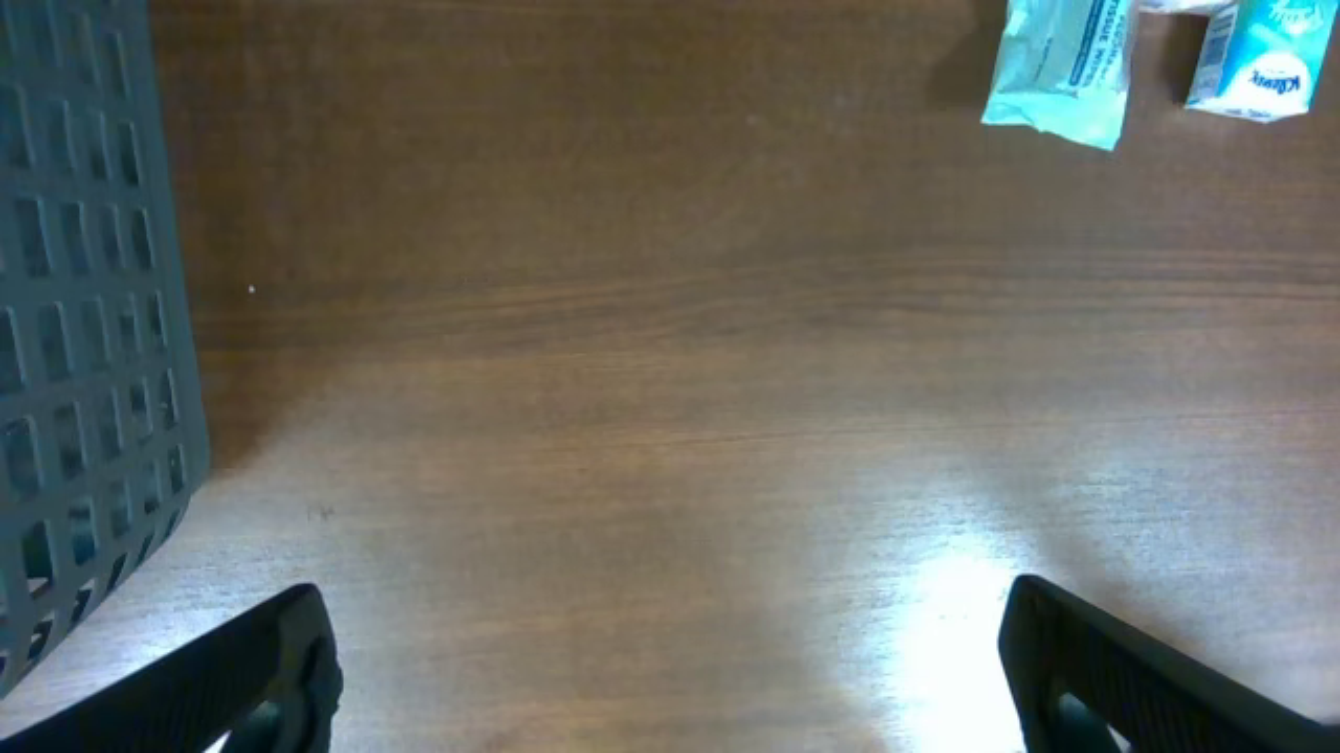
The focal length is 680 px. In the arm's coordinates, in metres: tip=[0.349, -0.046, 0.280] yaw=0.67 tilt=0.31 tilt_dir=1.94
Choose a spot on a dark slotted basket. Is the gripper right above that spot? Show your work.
Dark slotted basket: pixel (105, 448)
Where the gripper would land: (623, 356)
Offset right in the picture ≈ -0.216 m
Offset up in the picture ≈ -0.026 m
Picture right, in the arm's axes = (cos(yaw), sin(yaw)) = (cos(0.67), sin(0.67)) = (0.784, 0.621)
Picture up, in the arm's axes = (-sin(yaw), cos(yaw)) = (-0.621, 0.784)
Move = offset right · picture right + offset up · picture up = -0.216 · (0.784, 0.621) + (-0.026) · (-0.621, 0.784) = (-0.153, -0.155) m
Goal = tip + move = (0.349, -0.046) + (-0.153, -0.155) = (0.196, -0.201) m
Distance to move = √((-0.153)² + (-0.155)²) = 0.218 m
Lined up (within 0.02 m)? 0.218 ≥ 0.02, so no
